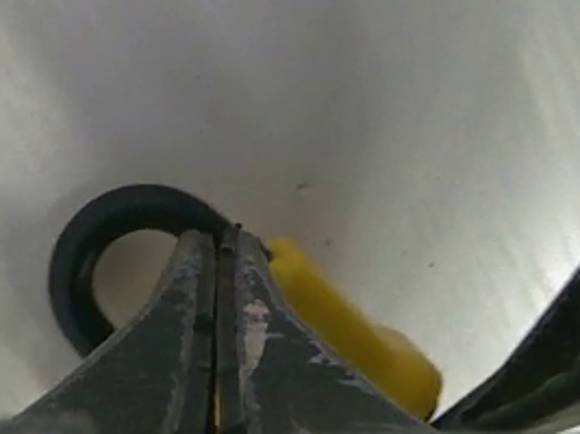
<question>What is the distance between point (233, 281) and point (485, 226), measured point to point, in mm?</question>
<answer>~95 millimeters</answer>
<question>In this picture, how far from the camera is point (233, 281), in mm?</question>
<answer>~123 millimeters</answer>
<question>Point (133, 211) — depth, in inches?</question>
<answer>~6.4 inches</answer>
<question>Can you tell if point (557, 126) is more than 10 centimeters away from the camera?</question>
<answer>yes</answer>
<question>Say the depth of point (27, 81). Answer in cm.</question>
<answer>~15.3 centimeters</answer>
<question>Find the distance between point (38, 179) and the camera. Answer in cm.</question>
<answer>~15.7 centimeters</answer>
